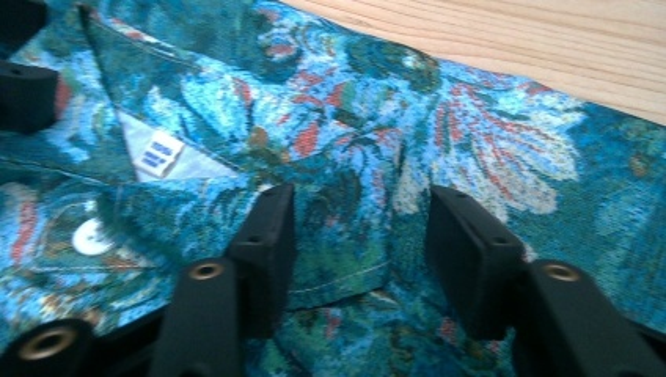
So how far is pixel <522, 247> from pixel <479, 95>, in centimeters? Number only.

6.2

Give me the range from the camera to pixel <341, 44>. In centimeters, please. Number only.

12.8

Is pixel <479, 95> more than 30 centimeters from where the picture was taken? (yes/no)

no

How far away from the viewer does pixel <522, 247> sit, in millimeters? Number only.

65

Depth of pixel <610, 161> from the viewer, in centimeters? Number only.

9.5

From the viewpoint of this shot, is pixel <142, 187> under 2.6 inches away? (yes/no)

no

